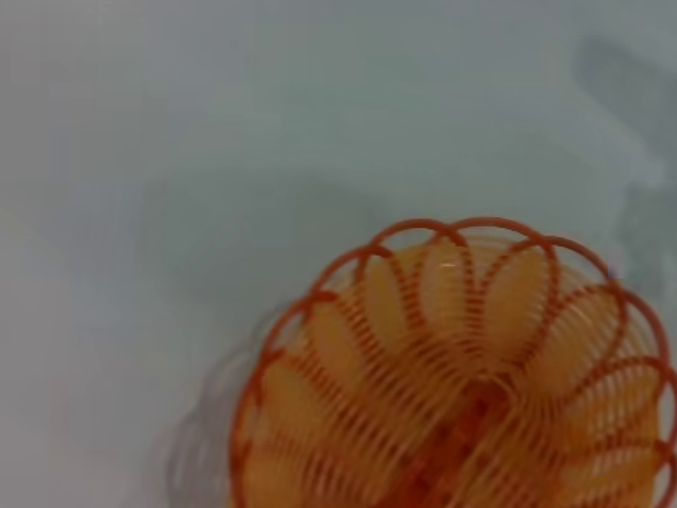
[request] Which is closer to the camera if you compare the surface at column 443, row 213 and the surface at column 123, row 453?
[reply] the surface at column 123, row 453
[request] Calculate the distance from the surface at column 253, row 152 to the basket located at column 455, row 423. Give it in cm.
[reply] 15.1cm
[request] depth from camera for the basket located at column 455, row 423
Give it in cm.
[reply] 32.5cm
[request] What's the depth of the surface at column 49, row 101 in this frame? Give it in cm.
[reply] 39.1cm
[request] Is the surface at column 421, row 164 nearer to the camera than the surface at column 585, row 306, or the other way round?
[reply] the surface at column 585, row 306
[request] Can you estimate how far the surface at column 585, row 306 is from the surface at column 49, row 101? Give it in cm.
[reply] 23.1cm
